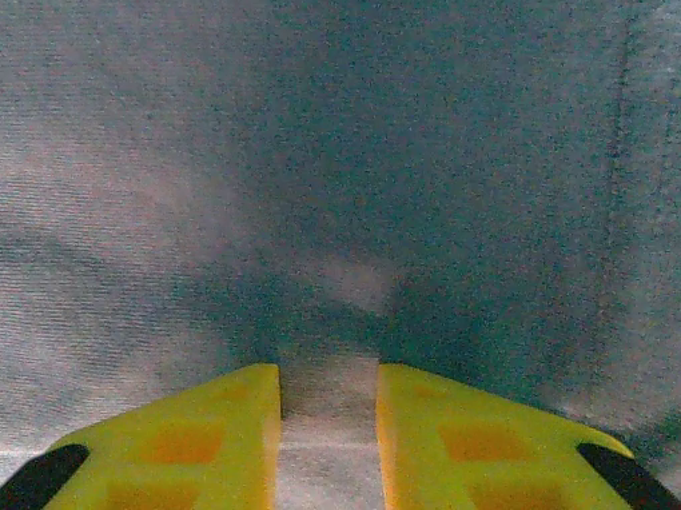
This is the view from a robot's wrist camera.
| forward TCP travel left to the t-shirt at <329, 417> | 0.6 cm |
| Wrist-cam up/down from the tool axis toward the t-shirt at <329, 417> | down |
